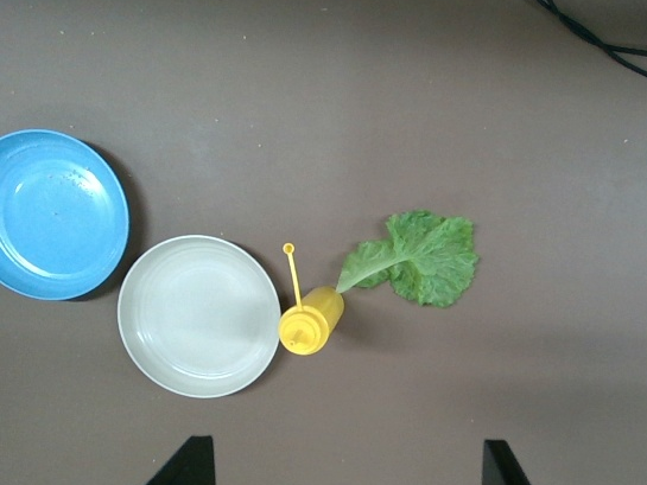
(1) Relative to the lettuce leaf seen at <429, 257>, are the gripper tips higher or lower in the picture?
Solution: lower
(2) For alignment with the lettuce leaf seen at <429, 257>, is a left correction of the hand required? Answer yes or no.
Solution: no
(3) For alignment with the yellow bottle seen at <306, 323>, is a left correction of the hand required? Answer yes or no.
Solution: yes
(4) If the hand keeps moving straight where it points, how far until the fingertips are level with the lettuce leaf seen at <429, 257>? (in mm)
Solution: approximately 384 millimetres
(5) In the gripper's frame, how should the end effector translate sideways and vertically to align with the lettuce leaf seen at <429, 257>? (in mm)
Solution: 69 millimetres to the right, 45 millimetres up
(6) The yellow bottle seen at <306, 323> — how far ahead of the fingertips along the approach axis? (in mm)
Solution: approximately 257 millimetres
